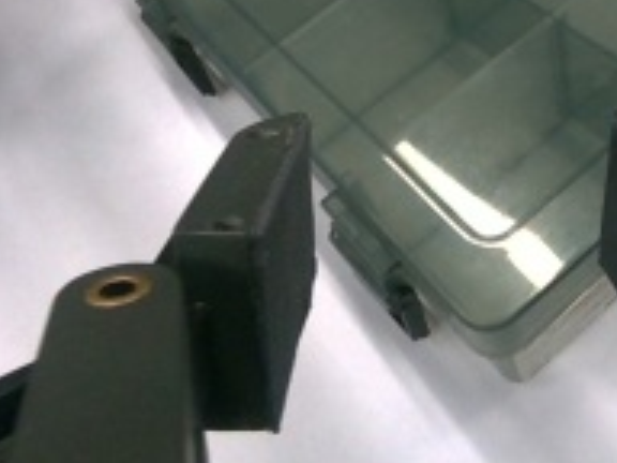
true distance the latch at pixel (x=406, y=307) to pixel (x=393, y=149) = 3.6 cm
farther from lens, the box at pixel (x=535, y=4) or pixel (x=133, y=104) = Pixel (x=133, y=104)
measured depth of the latch at pixel (x=406, y=307) = 15.9 cm
Euclidean distance the box at pixel (x=535, y=4) to pixel (x=551, y=81) = 2.0 cm
direct distance pixel (x=396, y=104)–pixel (x=98, y=123) = 11.1 cm
less depth (pixel (x=551, y=81) vs pixel (x=396, y=104)) = Pixel (x=551, y=81)
farther from viewpoint pixel (x=457, y=458) vs pixel (x=98, y=123) = Pixel (x=98, y=123)
